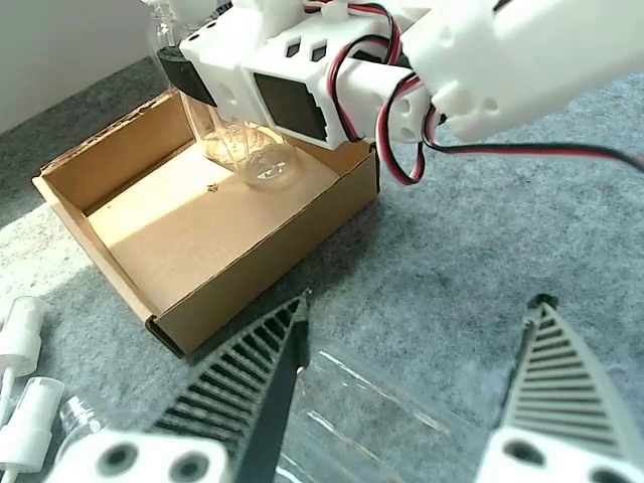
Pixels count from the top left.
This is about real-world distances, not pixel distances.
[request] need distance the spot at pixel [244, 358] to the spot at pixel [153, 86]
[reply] I'd say 360 millimeters.
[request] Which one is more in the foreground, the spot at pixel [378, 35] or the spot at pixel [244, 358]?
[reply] The spot at pixel [244, 358] is nearer the lens.
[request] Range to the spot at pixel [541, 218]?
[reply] Its depth is about 253 millimeters.
